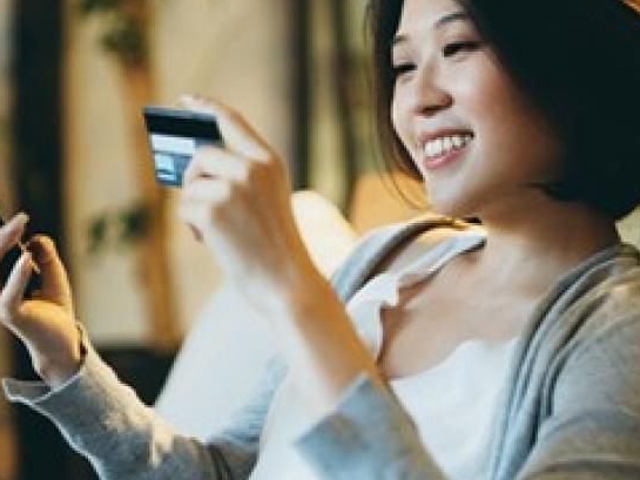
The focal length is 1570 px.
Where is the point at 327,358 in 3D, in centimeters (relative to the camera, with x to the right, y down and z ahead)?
(0, 7, 94)

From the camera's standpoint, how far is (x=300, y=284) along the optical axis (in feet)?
3.15

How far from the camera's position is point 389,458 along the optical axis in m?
0.91

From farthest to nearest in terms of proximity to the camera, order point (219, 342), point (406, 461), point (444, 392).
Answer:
point (219, 342) > point (444, 392) > point (406, 461)

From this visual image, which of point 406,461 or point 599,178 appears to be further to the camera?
point 599,178

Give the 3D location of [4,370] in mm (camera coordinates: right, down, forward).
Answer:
(-643, 266, 3221)

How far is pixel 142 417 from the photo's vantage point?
1.33 metres

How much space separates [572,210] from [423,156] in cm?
13

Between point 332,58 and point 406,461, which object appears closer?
point 406,461

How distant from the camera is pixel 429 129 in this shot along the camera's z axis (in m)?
1.21

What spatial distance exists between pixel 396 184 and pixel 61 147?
1.77 metres

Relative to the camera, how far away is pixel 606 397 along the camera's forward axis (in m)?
1.01

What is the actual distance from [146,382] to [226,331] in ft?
4.06

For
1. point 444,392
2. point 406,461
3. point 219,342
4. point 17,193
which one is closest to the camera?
point 406,461

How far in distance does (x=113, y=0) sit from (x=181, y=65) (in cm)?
27

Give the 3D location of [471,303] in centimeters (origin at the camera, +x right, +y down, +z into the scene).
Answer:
(12, 5, 126)

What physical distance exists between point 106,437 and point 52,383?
0.21 feet

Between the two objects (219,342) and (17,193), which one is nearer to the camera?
(219,342)

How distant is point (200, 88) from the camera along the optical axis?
11.0 ft

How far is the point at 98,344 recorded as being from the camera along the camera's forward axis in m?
3.23

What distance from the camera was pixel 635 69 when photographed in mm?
1212

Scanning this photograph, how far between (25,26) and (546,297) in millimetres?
2217

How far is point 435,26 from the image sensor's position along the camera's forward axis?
4.02 ft
